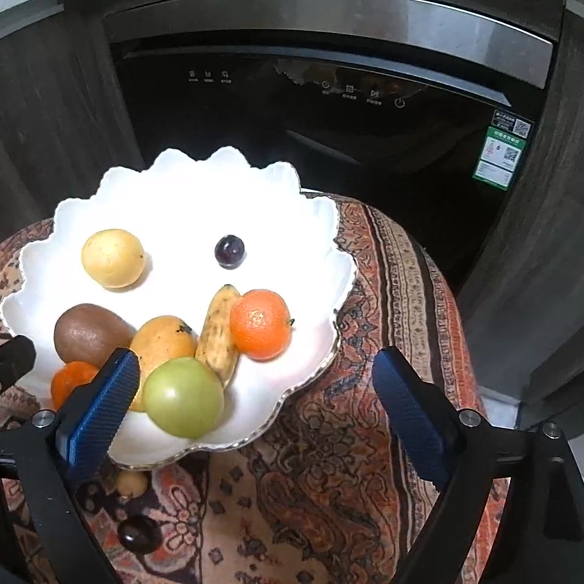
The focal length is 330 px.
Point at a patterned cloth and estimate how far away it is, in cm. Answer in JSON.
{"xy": [323, 501], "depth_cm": 16.7}
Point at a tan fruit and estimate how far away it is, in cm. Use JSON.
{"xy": [163, 338], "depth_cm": 21.6}
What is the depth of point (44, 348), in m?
0.22
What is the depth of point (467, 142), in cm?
27.3
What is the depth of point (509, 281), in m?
0.35
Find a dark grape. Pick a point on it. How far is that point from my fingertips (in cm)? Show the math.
Where the fingertips would meet: at (257, 348), depth ~ 12.9 cm
Dark grape: at (231, 246), depth ~ 28.2 cm
Ahead = object depth - fingertip depth = 28.2 - 12.9 = 15.3 cm
Right of the fingertips ~ -2.1 cm
Down from the fingertips ~ -4.7 cm
Distance = sqrt(ahead**2 + right**2 + down**2) = sqrt(15.3**2 + (-2.1)**2 + (-4.7)**2) = 16.1 cm
